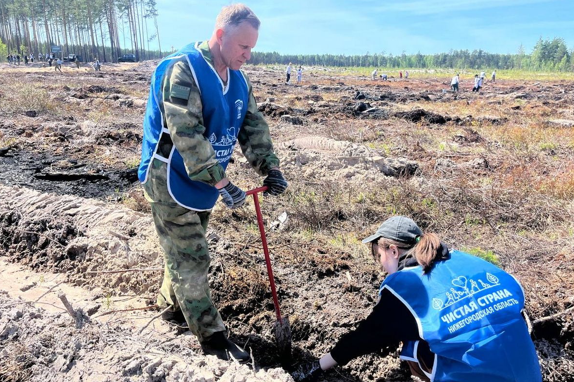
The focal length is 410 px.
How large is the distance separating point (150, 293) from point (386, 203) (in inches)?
117

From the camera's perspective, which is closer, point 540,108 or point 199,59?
point 199,59

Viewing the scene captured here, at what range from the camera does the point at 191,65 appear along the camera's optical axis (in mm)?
2100

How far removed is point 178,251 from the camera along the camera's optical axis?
2.43 metres

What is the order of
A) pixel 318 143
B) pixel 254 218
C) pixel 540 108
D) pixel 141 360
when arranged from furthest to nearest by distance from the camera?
pixel 540 108, pixel 318 143, pixel 254 218, pixel 141 360

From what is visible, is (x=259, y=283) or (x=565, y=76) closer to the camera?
(x=259, y=283)

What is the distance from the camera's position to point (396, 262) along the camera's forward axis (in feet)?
6.81

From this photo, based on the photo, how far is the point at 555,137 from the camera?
9232 millimetres

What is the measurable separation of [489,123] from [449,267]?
11.3 m

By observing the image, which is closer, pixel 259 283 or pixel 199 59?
pixel 199 59

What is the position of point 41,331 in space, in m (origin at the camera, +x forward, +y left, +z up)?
(2.42, 1.45, -0.83)

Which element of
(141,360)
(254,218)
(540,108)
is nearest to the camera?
(141,360)

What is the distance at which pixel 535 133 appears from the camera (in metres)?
9.66

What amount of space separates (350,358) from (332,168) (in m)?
4.55

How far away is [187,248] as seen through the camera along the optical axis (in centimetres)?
242

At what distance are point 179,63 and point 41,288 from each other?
2647 mm

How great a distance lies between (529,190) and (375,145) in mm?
3815

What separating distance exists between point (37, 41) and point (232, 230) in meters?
81.5

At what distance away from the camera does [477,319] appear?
172 centimetres

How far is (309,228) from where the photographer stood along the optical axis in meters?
4.59

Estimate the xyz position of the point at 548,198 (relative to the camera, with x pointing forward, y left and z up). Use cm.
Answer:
(488, -310, -9)

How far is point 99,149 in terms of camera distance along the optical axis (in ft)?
27.9

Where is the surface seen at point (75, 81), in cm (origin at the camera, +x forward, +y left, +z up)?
(2535, 1304, 676)
